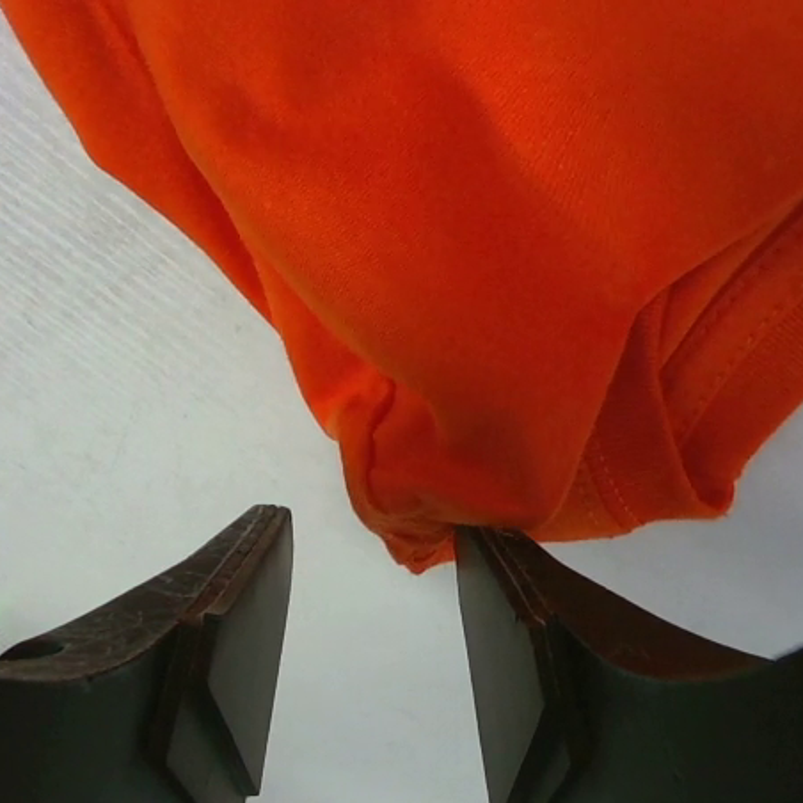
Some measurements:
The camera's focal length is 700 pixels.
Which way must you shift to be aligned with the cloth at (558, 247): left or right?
right
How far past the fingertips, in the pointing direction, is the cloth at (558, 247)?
16 mm
